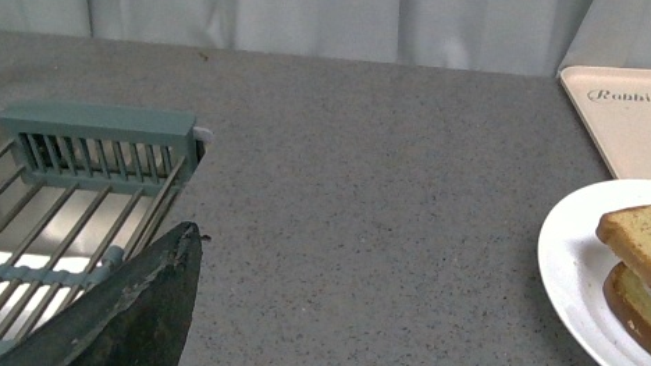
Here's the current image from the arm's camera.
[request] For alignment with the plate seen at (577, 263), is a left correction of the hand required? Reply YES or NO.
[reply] NO
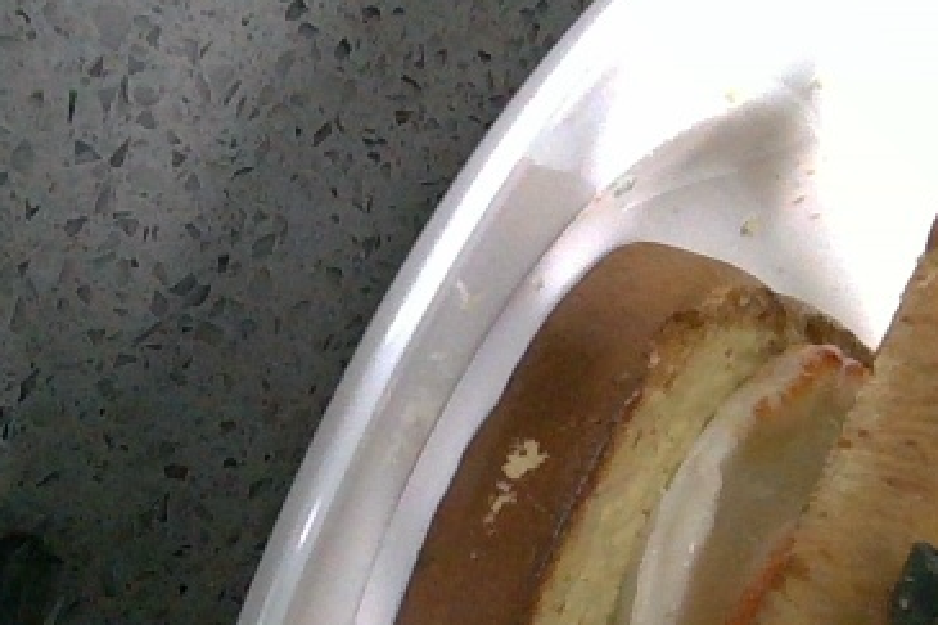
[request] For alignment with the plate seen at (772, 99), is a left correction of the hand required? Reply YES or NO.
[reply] NO
